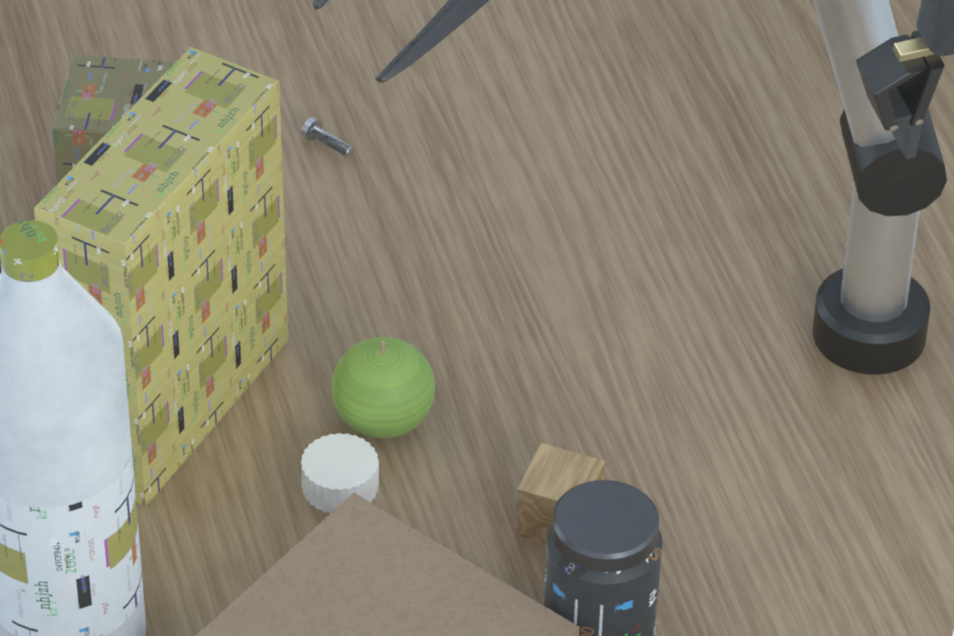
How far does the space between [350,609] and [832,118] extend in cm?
57.0

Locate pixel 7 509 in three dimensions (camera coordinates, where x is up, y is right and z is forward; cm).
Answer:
(-10.3, -25.3, 189.9)

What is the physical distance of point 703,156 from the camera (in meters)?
2.332

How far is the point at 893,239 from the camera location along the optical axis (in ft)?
6.968

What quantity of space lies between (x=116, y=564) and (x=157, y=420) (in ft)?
0.478

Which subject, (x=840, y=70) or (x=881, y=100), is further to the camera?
(x=840, y=70)

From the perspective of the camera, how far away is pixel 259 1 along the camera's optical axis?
8.006ft

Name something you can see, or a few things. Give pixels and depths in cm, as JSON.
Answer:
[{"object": "jar", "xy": [604, 559], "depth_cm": 194.9}, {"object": "box", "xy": [182, 249], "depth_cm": 201.9}]

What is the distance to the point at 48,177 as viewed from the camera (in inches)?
90.89

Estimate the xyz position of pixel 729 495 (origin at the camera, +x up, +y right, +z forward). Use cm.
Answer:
(-10.7, 15.1, 211.5)

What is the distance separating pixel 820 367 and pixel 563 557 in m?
0.297

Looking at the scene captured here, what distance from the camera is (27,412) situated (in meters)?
1.840

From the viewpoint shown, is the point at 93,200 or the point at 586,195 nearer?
the point at 93,200

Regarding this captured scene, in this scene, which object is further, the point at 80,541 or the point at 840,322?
the point at 840,322

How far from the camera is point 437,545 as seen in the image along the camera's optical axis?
202.1 cm

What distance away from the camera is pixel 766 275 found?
225.2cm

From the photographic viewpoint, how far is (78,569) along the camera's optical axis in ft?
6.333

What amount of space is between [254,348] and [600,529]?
0.302 metres
